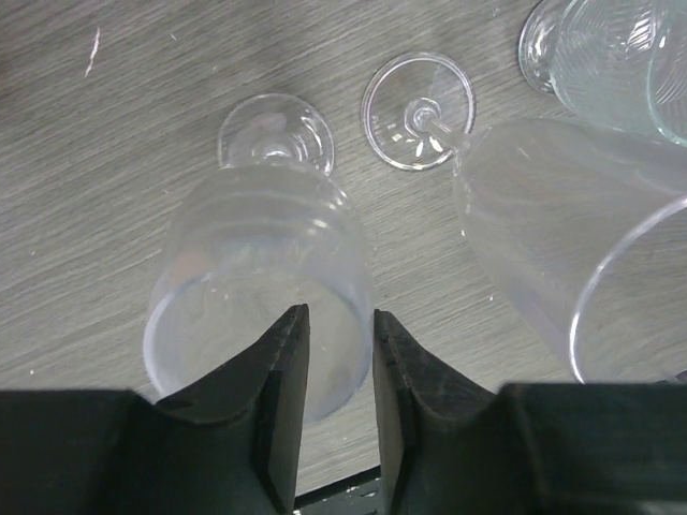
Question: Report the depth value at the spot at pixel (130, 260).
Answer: I'd estimate 29.3 centimeters.

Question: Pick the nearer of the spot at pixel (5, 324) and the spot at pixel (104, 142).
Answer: The spot at pixel (104, 142) is nearer.

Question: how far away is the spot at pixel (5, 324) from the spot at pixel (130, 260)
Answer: It comes to 9.7 centimeters.

